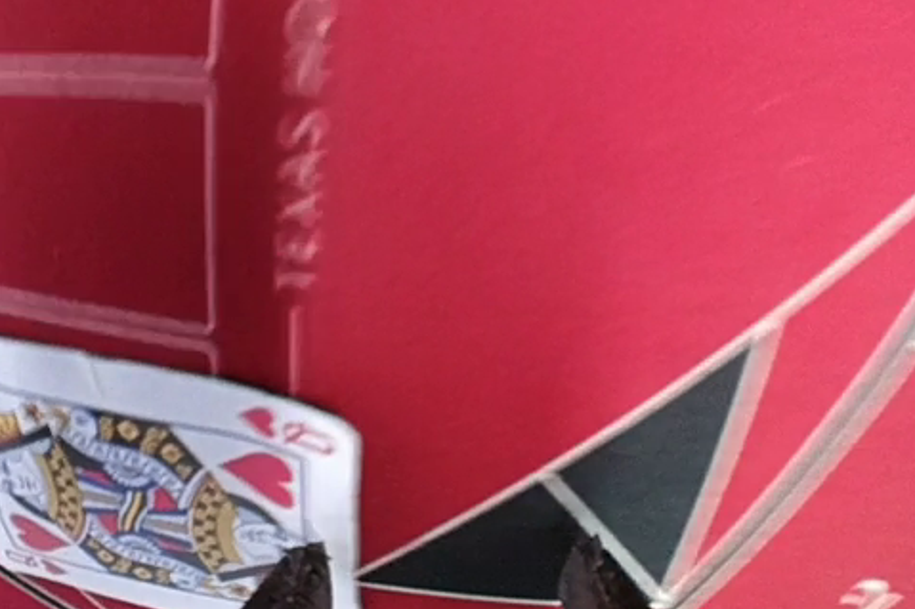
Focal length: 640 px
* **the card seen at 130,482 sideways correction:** left by 5.6 cm
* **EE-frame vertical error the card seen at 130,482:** up by 0.7 cm
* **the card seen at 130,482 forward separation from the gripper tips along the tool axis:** 0.9 cm
